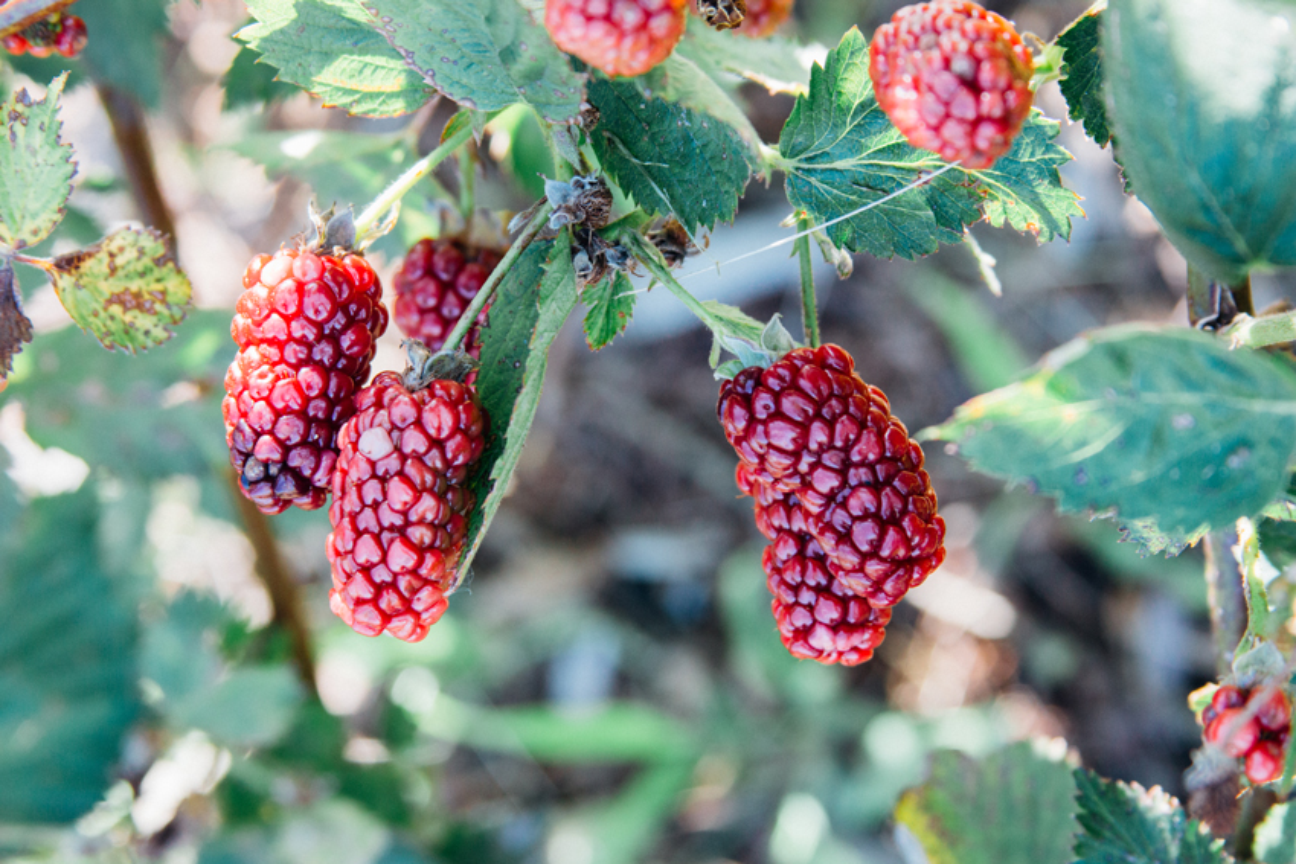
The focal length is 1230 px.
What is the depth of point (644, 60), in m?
0.11
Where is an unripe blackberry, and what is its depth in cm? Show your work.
Pixel: (401, 503)
Edge pixels: (377, 634), (423, 375)
Size in the image = √((423 - 377)² + (634 - 375)²) = 263 px
True size ≈ 2.6 cm
Depth = focal length × true size / size in the image = 1230 × 2.6 / 263 = 12.2 cm
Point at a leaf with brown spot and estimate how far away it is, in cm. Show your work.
Pixel: (124, 290)
Edge pixels: (52, 270), (186, 305)
Size in the image = √((186 - 52)² + (305 - 270)²) = 138 px
True size ≈ 1.6 cm
Depth = focal length × true size / size in the image = 1230 × 1.6 / 138 = 14.3 cm
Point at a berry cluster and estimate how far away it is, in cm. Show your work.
Pixel: (830, 500)
Edge pixels: (793, 351), (869, 656)
Size in the image = √((869 - 793)² + (656 - 351)²) = 314 px
True size ≈ 3.2 cm
Depth = focal length × true size / size in the image = 1230 × 3.2 / 314 = 12.5 cm
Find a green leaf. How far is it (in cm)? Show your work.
Pixel: (517, 369)
Edge pixels: (465, 570), (563, 232)
Size in the image = √((563 - 465)² + (570 - 232)²) = 352 px
True size ≈ 3.7 cm
Depth = focal length × true size / size in the image = 1230 × 3.7 / 352 = 12.9 cm
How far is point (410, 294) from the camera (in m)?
0.15
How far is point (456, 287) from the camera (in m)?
0.15
